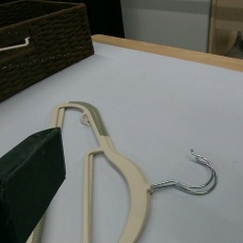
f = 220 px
### What's the distance to the point at (102,187) from the camera position? (Unit: centimetres)
26.4

### What's the distance to the point at (5,168) from the camera position? (Unit: centimetres)
6.5

### What's the distance to the basket located at (7,71) from the camera position? (Unit: centimetres)
44.3

### What's the distance to the point at (28,198) from the camera position? (Unit: centimetres)
7.0

### What's the distance to the point at (195,145) from the camera position? (Unit: centimetres)
28.8

### What's the distance to the point at (65,150) from the camera position? (Unit: centimetres)
32.6

### how far away is the basket located at (7,71) from the point at (159,156)
(Unit: centimetres)
33.9

### Identify the one closer to the camera: the point at (151,50) or the point at (159,156).
point at (159,156)

